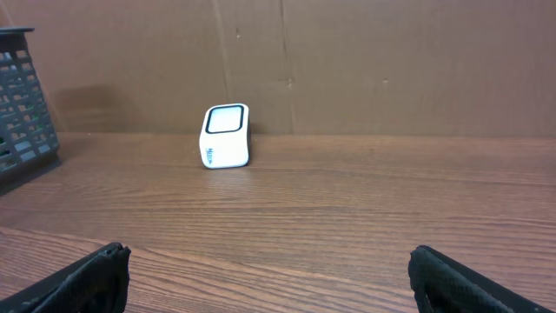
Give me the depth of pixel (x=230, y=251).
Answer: 34 centimeters
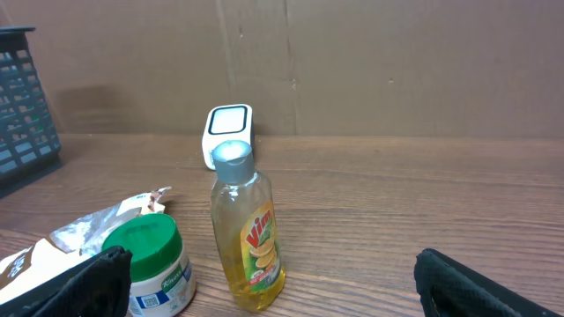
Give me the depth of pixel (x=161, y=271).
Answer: 25 centimeters
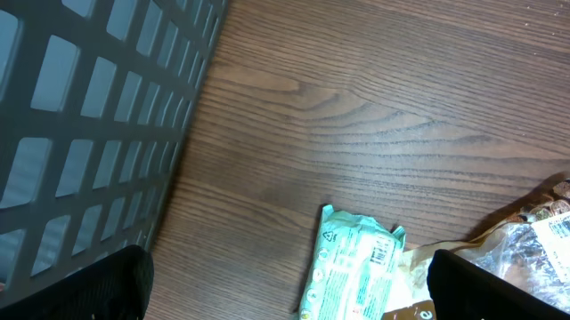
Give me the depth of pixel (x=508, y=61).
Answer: 27 centimeters
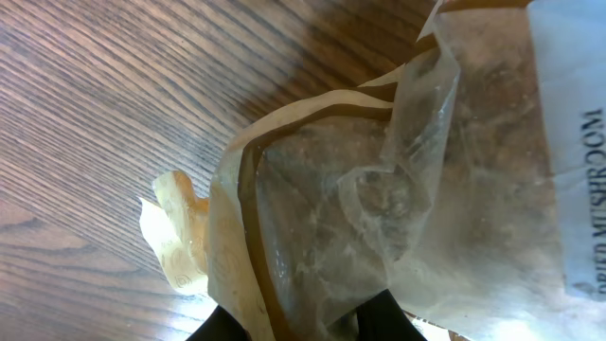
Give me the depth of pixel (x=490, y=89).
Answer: 6 centimeters
